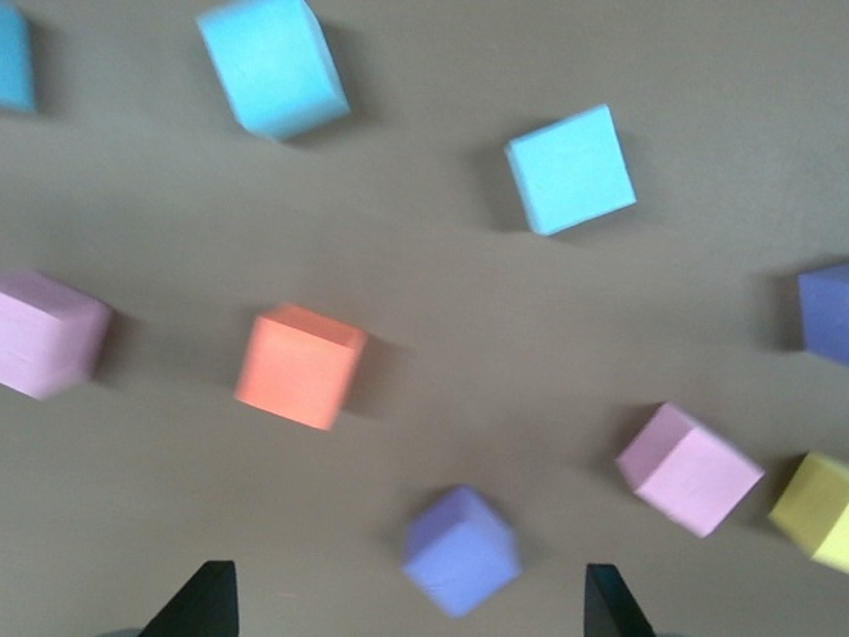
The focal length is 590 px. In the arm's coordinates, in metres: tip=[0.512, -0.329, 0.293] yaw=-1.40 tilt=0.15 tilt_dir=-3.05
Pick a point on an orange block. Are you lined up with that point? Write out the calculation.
Orange block: pixel (301, 355)
Going straight down, the gripper lands at: (438, 361)
Error right in the picture ~ -0.089 m
Error up in the picture ~ 0.019 m
Picture right, in the arm's axes = (cos(yaw), sin(yaw)) = (cos(-1.40), sin(-1.40)) = (0.170, -0.985)
Picture up, in the arm's axes = (-sin(yaw), cos(yaw)) = (0.985, 0.170)
Move = error right * picture right + error up * picture up = -0.089 * (0.170, -0.985) + 0.019 * (0.985, 0.170) = (0.004, 0.091) m
Target = tip + move = (0.512, -0.329) + (0.004, 0.091) = (0.516, -0.238) m
Length of the move = sqrt(0.004**2 + 0.091**2) = 0.091 m
Lined up (within 0.02 m)? 0.091 >= 0.02, so no
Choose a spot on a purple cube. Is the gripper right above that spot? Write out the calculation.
Purple cube: pixel (461, 550)
Going straight down, the gripper lands at: (438, 361)
Error right in the picture ~ 0.015 m
Error up in the picture ~ -0.129 m
Picture right, in the arm's axes = (cos(yaw), sin(yaw)) = (cos(-1.40), sin(-1.40)) = (0.170, -0.985)
Picture up, in the arm's axes = (-sin(yaw), cos(yaw)) = (0.985, 0.170)
Move = error right * picture right + error up * picture up = 0.015 * (0.170, -0.985) + (-0.129) * (0.985, 0.170) = (-0.125, -0.037) m
Target = tip + move = (0.512, -0.329) + (-0.125, -0.037) = (0.387, -0.366) m
Length of the move = sqrt((-0.125)**2 + (-0.037)**2) = 0.130 m
Lined up (within 0.02 m)? 0.130 >= 0.02, so no
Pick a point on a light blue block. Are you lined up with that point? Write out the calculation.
Light blue block: pixel (567, 164)
Going straight down, the gripper lands at: (438, 361)
Error right in the picture ~ 0.082 m
Error up in the picture ~ 0.135 m
Picture right, in the arm's axes = (cos(yaw), sin(yaw)) = (cos(-1.40), sin(-1.40)) = (0.170, -0.985)
Picture up, in the arm's axes = (-sin(yaw), cos(yaw)) = (0.985, 0.170)
Move = error right * picture right + error up * picture up = 0.082 * (0.170, -0.985) + 0.135 * (0.985, 0.170) = (0.147, -0.058) m
Target = tip + move = (0.512, -0.329) + (0.147, -0.058) = (0.659, -0.387) m
Length of the move = sqrt(0.147**2 + (-0.058)**2) = 0.158 m
Lined up (within 0.02 m)? 0.158 >= 0.02, so no
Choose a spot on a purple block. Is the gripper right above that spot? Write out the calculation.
Purple block: pixel (26, 332)
Going straight down, the gripper lands at: (438, 361)
Error right in the picture ~ -0.276 m
Error up in the picture ~ 0.037 m
Picture right, in the arm's axes = (cos(yaw), sin(yaw)) = (cos(-1.40), sin(-1.40)) = (0.170, -0.985)
Picture up, in the arm's axes = (-sin(yaw), cos(yaw)) = (0.985, 0.170)
Move = error right * picture right + error up * picture up = -0.276 * (0.170, -0.985) + 0.037 * (0.985, 0.170) = (-0.010, 0.278) m
Target = tip + move = (0.512, -0.329) + (-0.010, 0.278) = (0.502, -0.051) m
Length of the move = sqrt((-0.010)**2 + 0.278**2) = 0.278 m
Lined up (within 0.02 m)? 0.278 >= 0.02, so no
